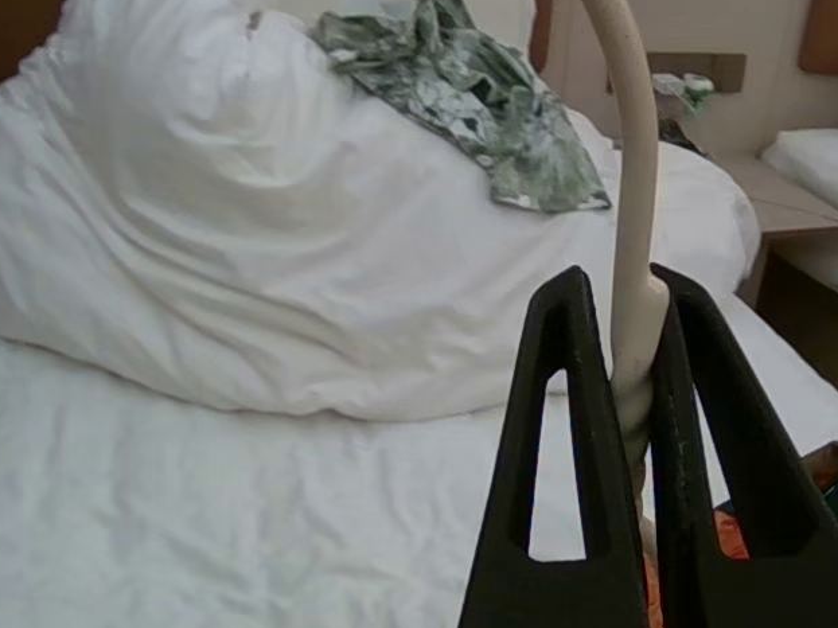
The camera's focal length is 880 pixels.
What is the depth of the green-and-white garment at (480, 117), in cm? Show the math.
Real span: about 33.1 cm
Opposite edges: (381, 10), (568, 212)
Apparent span = sqrt((568 - 381)^2 + (212 - 10)^2) = 275 px
Depth = focal length * real span / apparent span = 880 * 33.1 / 275 = 105.9 cm
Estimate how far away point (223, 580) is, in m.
0.756
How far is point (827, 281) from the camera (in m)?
1.904
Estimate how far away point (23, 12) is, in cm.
139.0
